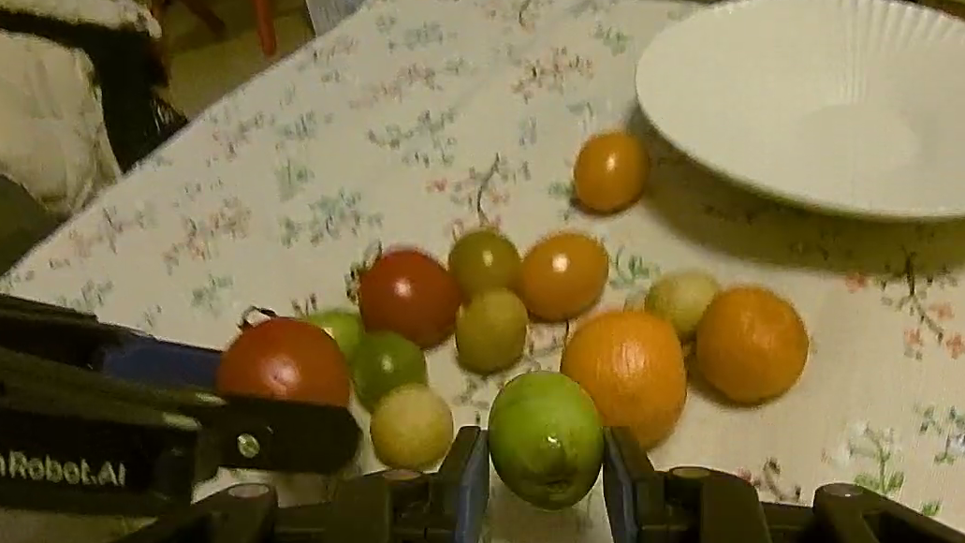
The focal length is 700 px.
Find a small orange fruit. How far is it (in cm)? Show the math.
Position in the image: (611, 169)
Edges: (603, 133), (616, 212)
Size in pixels = sqrt((616 - 603)**2 + (212 - 133)**2) = 80 px
Real size ~ 3.6 cm
Depth = focal length * real size / size in pixels = 700 * 3.6 / 80 = 31.5 cm
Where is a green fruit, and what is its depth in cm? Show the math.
Position in the image: (548, 438)
Edges: (545, 372), (545, 510)
Size in pixels = 510 - 372 = 138 px
Real size ~ 2.9 cm
Depth = focal length * real size / size in pixels = 700 * 2.9 / 138 = 14.7 cm
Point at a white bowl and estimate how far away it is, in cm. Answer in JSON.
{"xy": [855, 106], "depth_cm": 33.2}
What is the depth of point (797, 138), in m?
0.32
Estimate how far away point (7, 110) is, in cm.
44.7
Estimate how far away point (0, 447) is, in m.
0.08
